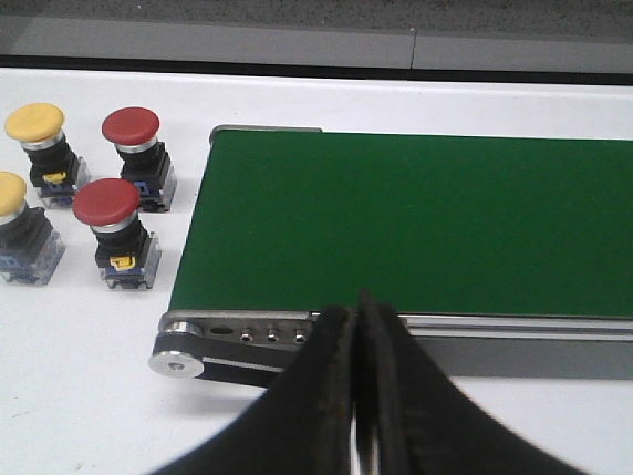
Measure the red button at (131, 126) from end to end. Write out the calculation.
True size ≈ 3.7 cm
Edge pixels: (102, 126), (158, 126)
Size in pixels = 158 - 102 = 56 px
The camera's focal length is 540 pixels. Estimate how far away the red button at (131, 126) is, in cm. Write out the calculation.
Depth = focal length · true size / size in pixels = 540 · 3.7 / 56 = 35.7 cm
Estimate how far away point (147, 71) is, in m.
0.55
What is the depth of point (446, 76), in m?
0.56
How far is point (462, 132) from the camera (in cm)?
50.5
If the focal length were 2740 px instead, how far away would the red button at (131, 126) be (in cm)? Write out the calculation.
Depth = focal length · true size / size in pixels = 2740 · 3.7 / 56 = 181.0 cm
